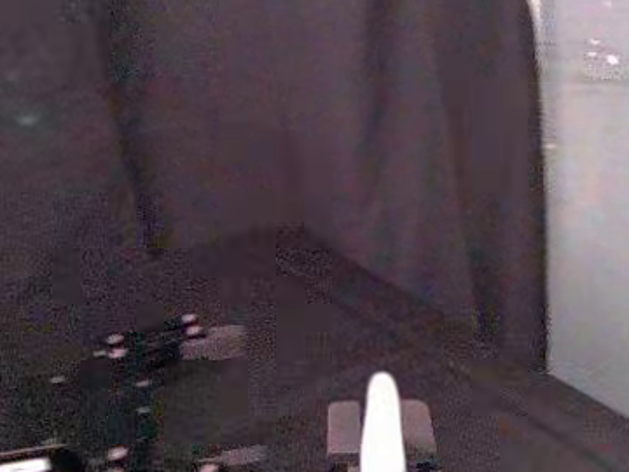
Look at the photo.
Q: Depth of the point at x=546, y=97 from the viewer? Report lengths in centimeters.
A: Around 82.2 centimeters
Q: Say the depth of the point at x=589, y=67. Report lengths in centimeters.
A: Around 75.5 centimeters
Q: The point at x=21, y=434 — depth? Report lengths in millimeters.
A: Around 335 millimeters
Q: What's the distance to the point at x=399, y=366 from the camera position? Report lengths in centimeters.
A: Around 55.6 centimeters
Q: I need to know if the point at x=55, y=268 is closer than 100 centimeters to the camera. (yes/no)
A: Yes
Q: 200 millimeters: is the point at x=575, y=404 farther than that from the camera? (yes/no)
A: Yes
